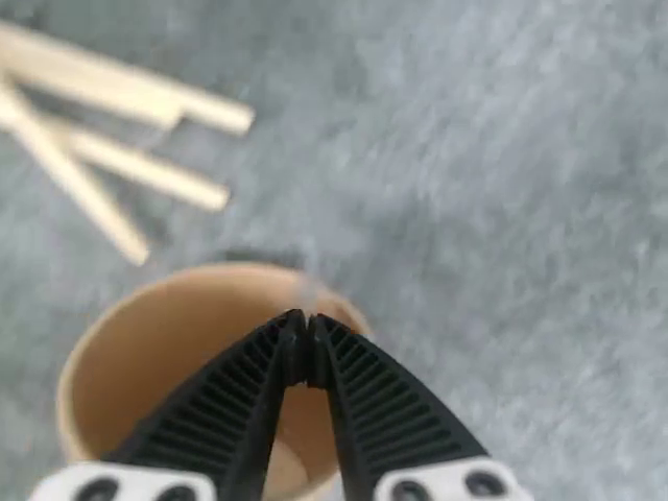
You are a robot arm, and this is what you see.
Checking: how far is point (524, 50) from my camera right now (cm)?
About 12.9 centimeters.
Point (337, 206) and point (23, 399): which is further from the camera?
Point (23, 399).
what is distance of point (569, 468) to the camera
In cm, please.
About 20.0 centimeters.
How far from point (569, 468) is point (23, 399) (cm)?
About 21.7 centimeters.
